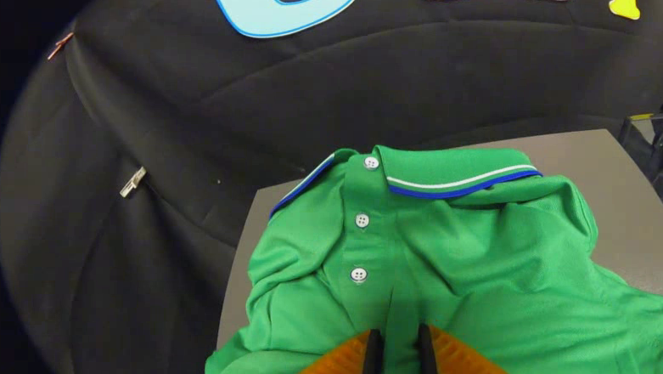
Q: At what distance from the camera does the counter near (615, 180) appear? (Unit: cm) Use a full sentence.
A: From the look of it, the counter near (615, 180) is 15 cm from the camera.
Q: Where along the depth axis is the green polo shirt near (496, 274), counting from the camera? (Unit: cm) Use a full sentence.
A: The range from the camera to the green polo shirt near (496, 274) is 12 cm.
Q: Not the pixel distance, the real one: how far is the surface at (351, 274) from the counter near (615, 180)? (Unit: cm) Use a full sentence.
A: A straight line from the surface at (351, 274) to the counter near (615, 180) would be 25 cm long.
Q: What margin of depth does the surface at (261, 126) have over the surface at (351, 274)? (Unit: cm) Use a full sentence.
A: The camera's distance to the surface at (261, 126) is greater than its distance to the surface at (351, 274) by 55 cm.
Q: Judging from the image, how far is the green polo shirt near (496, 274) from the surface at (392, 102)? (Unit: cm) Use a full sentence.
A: The distance from the green polo shirt near (496, 274) to the surface at (392, 102) is 59 cm.
